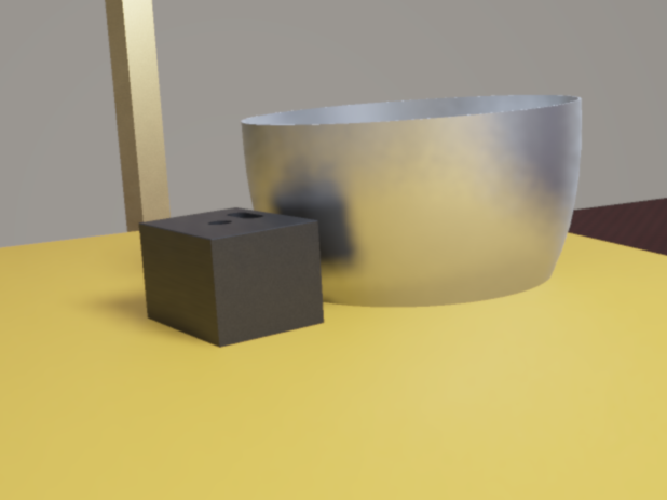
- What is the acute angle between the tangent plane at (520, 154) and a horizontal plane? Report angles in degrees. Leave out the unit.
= 88
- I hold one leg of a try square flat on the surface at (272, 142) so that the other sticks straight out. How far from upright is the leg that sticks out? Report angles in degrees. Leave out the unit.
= 90
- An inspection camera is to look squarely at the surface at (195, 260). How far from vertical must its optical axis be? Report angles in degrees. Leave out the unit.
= 90
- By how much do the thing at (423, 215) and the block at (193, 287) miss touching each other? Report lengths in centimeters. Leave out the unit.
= 1
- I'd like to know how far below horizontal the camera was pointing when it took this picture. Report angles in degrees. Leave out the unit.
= 11
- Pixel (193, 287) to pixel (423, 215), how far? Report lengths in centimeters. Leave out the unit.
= 15
